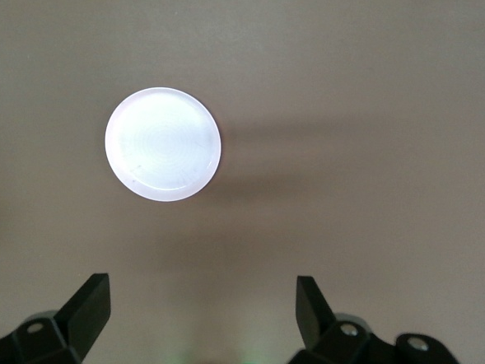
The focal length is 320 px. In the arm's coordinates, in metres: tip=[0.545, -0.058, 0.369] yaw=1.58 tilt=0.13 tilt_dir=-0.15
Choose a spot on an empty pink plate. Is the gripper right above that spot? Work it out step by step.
Empty pink plate: at (163, 145)
Spot straight below the gripper: (222, 148)
Error right in the image ≈ -0.097 m
Error up in the image ≈ 0.007 m
Image right, in the arm's axes = (cos(yaw), sin(yaw)) = (cos(1.58), sin(1.58)) = (-0.009, 1.000)
Image up, in the arm's axes = (-sin(yaw), cos(yaw)) = (-1.000, -0.009)
Move = error right × image right + error up × image up = -0.097 × (-0.009, 1.000) + 0.007 × (-1.000, -0.009) = (-0.006, -0.097) m
Goal = tip + move = (0.545, -0.058) + (-0.006, -0.097) = (0.539, -0.155) m
Length of the move = √((-0.006)² + (-0.097)²) = 0.097 m
Lined up (within 0.02 m)? 0.097 ≥ 0.02, so no
